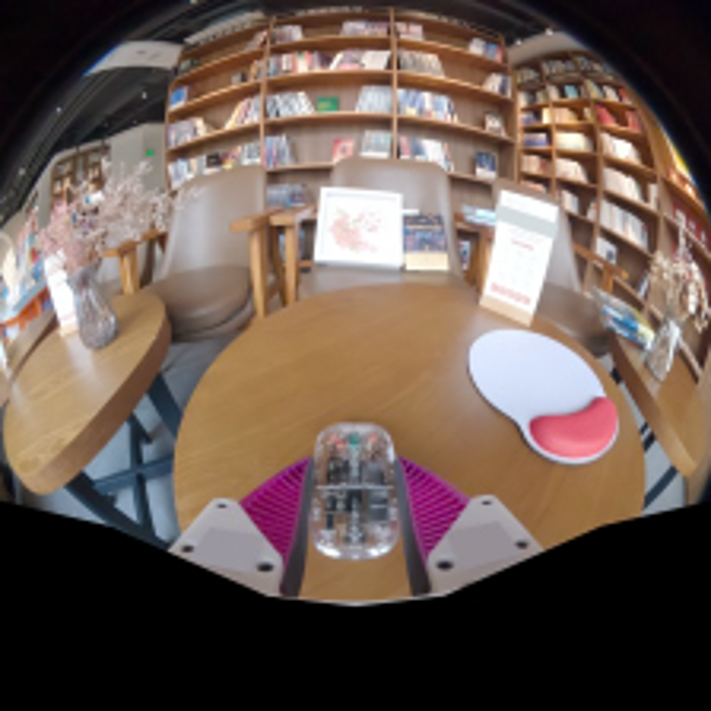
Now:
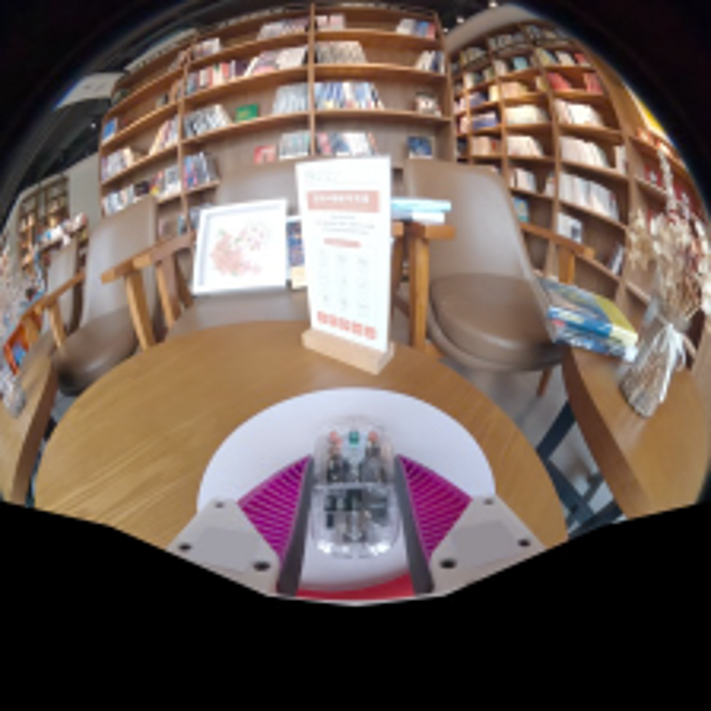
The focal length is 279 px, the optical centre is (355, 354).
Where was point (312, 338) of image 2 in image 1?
[485, 299]
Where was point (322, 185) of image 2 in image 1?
[516, 209]
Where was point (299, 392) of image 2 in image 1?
[492, 329]
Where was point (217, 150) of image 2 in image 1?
[296, 135]
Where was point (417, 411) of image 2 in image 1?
[556, 346]
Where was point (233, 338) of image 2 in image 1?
[418, 292]
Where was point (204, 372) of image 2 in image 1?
[414, 311]
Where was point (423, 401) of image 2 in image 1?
[555, 343]
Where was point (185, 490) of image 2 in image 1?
[454, 376]
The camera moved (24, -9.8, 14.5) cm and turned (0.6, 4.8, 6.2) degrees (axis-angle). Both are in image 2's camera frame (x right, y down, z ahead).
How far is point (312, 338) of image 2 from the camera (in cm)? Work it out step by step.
Same point in image 1: (485, 299)
Lens distortion: too large to triangulate
Depth ≈ 34.1 cm
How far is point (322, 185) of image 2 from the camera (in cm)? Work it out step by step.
Same point in image 1: (516, 209)
Lens distortion: too large to triangulate
Depth ≈ 23.2 cm
